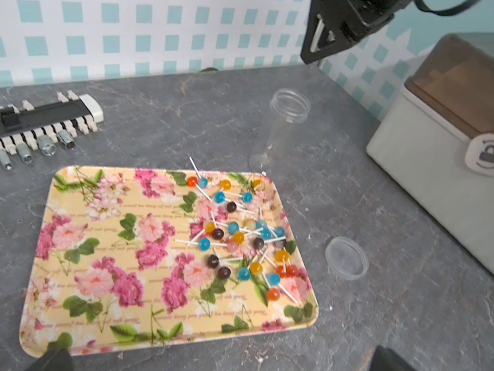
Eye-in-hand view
Hey, can you tell me if the floral tray at (125, 288) is narrower than 0.4 meters? (Y/N)
Y
Which way must the floral tray at (125, 288) move to be centred horizontally in the photo, right or left?
right
